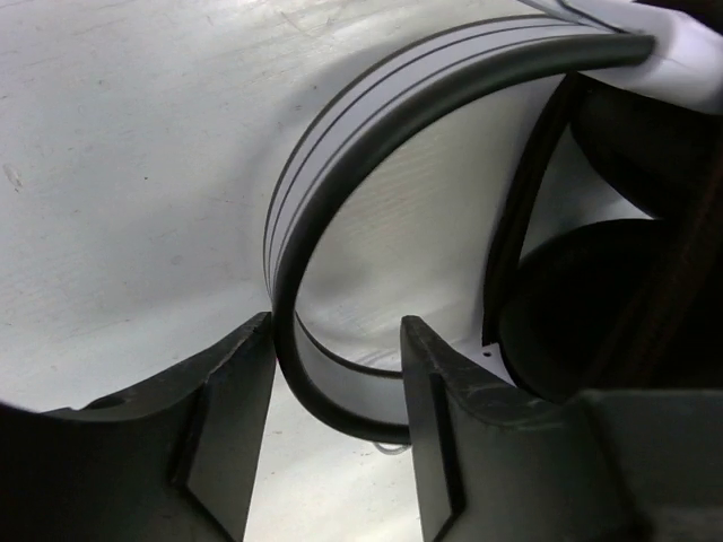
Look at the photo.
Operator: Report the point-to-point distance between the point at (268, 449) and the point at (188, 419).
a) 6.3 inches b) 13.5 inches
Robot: a)
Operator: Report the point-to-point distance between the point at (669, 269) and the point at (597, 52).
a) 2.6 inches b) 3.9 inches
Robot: a)
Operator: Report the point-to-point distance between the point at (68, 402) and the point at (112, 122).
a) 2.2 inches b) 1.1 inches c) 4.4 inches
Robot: c)
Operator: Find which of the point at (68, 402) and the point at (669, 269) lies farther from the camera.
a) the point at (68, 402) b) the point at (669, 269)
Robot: a)
